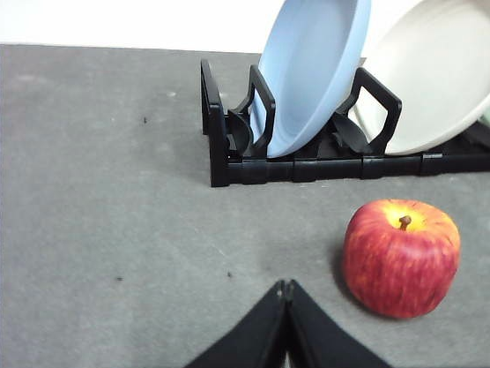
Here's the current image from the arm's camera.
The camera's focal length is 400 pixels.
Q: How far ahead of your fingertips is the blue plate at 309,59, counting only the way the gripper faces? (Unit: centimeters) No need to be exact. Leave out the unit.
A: 32
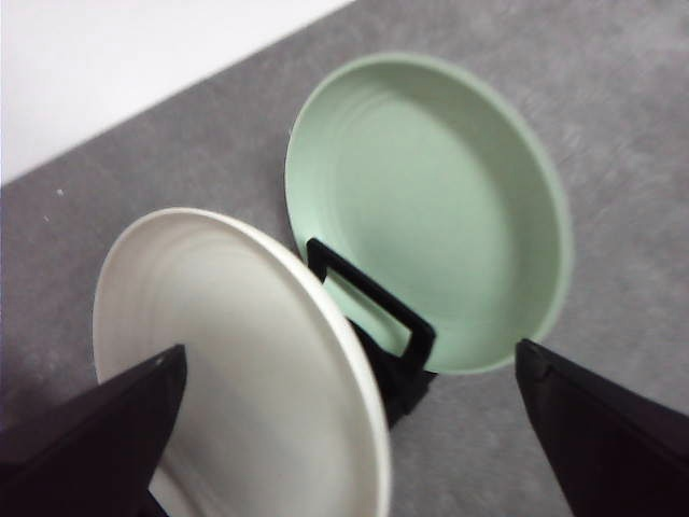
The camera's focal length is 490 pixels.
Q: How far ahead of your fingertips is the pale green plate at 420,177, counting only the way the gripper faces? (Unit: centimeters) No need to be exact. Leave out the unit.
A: 20
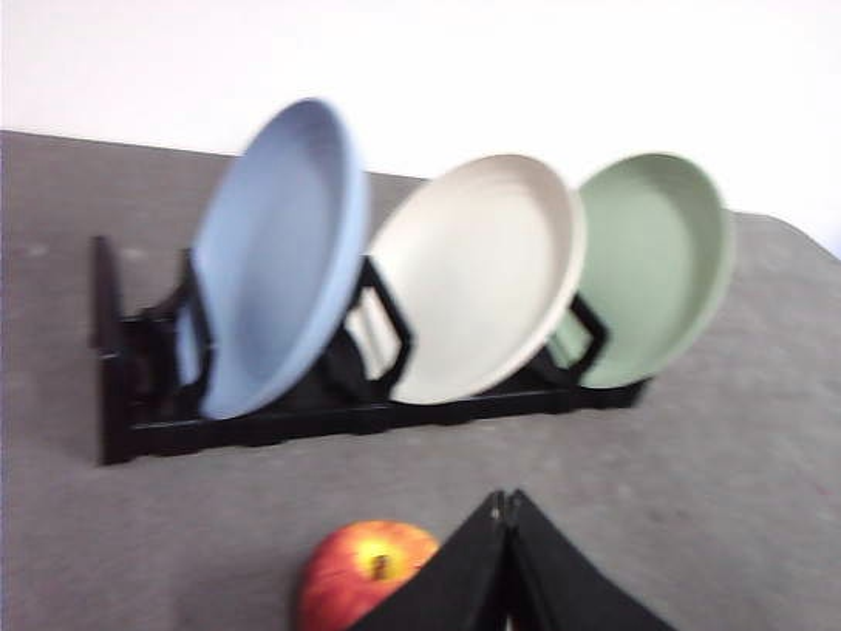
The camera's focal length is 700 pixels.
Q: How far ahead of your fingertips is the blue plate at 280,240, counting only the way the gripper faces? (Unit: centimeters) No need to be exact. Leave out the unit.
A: 35
